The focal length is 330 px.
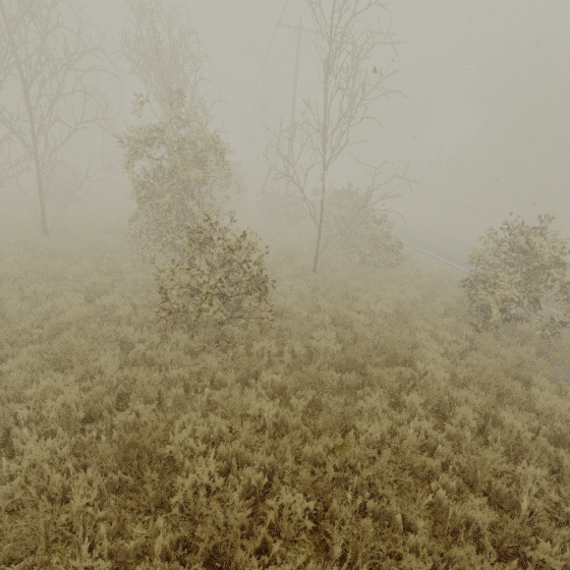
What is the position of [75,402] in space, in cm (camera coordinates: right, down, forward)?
(-319, 181, 503)

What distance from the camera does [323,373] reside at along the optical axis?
5.80 m

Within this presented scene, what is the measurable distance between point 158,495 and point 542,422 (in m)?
6.47

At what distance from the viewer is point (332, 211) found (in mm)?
17612

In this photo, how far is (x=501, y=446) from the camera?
5143 millimetres

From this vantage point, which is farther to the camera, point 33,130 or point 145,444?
point 33,130

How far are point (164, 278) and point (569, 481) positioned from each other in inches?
302

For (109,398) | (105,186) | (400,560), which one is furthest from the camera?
(105,186)

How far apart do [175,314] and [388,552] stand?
17.8ft

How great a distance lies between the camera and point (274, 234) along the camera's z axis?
18191mm

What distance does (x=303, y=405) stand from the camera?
5698 millimetres

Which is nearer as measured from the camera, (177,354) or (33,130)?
(177,354)

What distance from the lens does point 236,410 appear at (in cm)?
511

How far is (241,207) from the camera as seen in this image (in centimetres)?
2644

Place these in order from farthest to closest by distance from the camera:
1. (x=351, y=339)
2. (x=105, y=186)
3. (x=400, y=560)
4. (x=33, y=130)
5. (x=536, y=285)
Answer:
1. (x=105, y=186)
2. (x=33, y=130)
3. (x=536, y=285)
4. (x=351, y=339)
5. (x=400, y=560)

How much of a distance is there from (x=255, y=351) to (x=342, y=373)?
6.36ft

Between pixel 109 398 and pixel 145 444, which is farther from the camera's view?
pixel 109 398

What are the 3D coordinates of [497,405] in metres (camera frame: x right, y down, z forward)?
(3.96, 2.26, 5.88)

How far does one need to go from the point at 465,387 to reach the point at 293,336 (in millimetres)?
3761

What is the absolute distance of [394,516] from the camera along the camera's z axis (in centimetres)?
380

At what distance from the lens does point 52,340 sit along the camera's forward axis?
6.42 meters

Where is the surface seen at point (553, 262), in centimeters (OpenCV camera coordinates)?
(728, -61, 862)

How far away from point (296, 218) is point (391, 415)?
1858 cm
